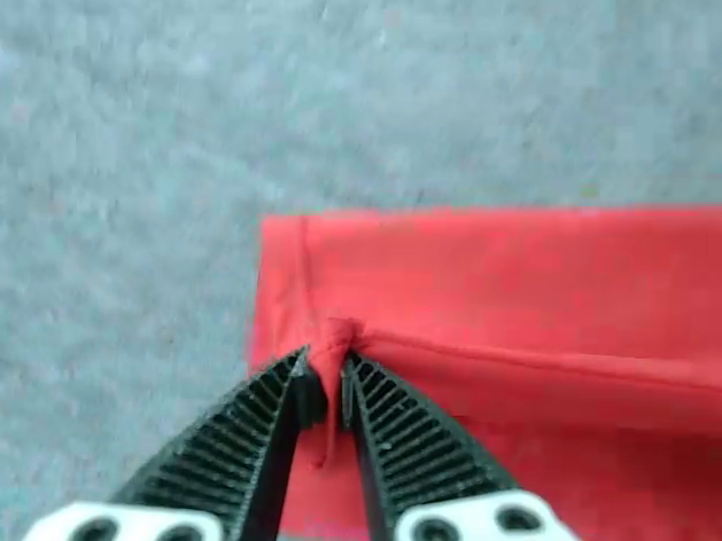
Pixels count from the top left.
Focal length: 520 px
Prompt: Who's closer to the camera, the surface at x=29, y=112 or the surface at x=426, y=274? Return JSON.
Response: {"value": "surface at x=426, y=274"}

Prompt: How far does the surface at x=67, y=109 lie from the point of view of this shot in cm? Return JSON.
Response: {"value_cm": 24.5}

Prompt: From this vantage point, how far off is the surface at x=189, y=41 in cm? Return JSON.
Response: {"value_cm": 24.7}

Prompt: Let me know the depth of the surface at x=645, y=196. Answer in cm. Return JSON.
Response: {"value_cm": 22.2}

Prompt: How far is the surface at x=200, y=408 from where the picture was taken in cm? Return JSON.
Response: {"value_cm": 22.0}

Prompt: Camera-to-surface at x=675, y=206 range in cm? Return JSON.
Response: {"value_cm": 22.0}

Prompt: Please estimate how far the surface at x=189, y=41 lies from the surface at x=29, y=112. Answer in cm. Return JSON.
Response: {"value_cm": 8.4}

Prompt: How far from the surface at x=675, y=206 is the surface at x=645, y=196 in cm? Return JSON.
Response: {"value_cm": 1.2}

